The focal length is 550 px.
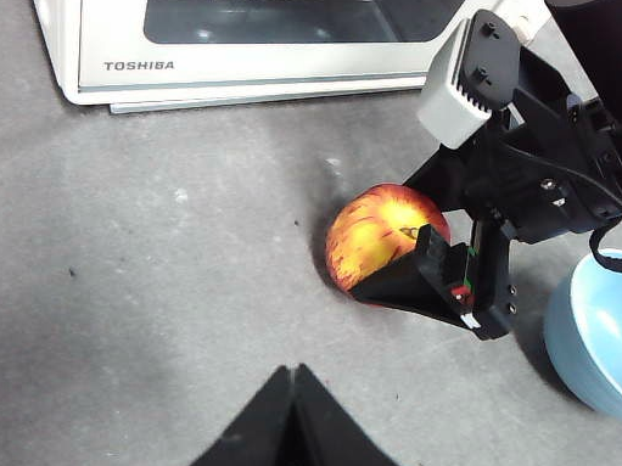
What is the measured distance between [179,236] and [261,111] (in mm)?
136

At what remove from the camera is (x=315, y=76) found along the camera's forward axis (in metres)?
0.41

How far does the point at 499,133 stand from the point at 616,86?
0.206 feet

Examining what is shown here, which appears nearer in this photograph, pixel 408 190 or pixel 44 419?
pixel 44 419

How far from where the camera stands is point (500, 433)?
1.182 feet

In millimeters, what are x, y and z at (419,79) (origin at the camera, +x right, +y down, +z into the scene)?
(91, -129, 473)

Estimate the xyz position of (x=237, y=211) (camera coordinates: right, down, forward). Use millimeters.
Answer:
(-50, -15, 375)

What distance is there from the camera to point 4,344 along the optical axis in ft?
0.91

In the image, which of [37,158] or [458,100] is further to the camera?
[37,158]

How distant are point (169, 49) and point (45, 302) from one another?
0.16m

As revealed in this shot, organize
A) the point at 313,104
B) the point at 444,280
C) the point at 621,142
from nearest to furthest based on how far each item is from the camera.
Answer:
1. the point at 621,142
2. the point at 444,280
3. the point at 313,104

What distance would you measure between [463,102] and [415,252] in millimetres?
83

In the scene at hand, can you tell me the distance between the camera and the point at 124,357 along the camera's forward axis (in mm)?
297

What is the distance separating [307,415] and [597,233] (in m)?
0.25

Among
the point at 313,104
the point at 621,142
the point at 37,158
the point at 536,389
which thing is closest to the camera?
the point at 621,142

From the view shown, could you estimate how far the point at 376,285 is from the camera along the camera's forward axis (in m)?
0.32

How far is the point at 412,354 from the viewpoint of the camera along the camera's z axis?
0.37 metres

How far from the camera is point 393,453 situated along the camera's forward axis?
32.6cm

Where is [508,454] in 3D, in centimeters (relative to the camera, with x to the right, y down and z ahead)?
(12.5, 14.1, 35.5)

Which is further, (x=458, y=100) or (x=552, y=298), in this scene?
(x=552, y=298)

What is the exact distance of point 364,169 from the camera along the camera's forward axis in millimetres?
439

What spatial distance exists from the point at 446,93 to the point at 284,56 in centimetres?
16.1

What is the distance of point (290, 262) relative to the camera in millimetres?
369
